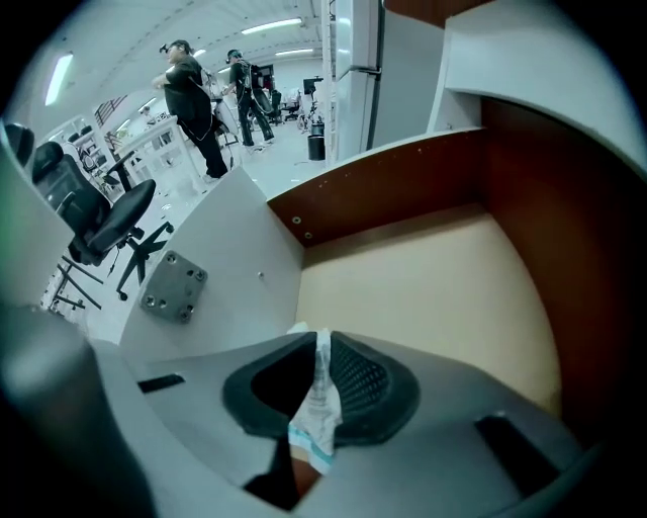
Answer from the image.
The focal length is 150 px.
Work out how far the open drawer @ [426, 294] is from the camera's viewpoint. It's 13.2 centimetres away.
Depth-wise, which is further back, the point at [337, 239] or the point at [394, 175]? I think the point at [337, 239].
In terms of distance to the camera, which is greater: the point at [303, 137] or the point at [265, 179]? The point at [303, 137] sits farther back.
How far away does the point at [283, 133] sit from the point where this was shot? The camera is 266.0 centimetres from the point at [283, 133].
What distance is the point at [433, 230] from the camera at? The depth is 16.4 centimetres.
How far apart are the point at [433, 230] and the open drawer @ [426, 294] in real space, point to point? Around 8.5 centimetres, point to point.
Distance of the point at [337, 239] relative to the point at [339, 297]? Roughly 9.2 centimetres in a straight line.
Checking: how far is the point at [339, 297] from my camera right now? 17.5 centimetres from the camera.
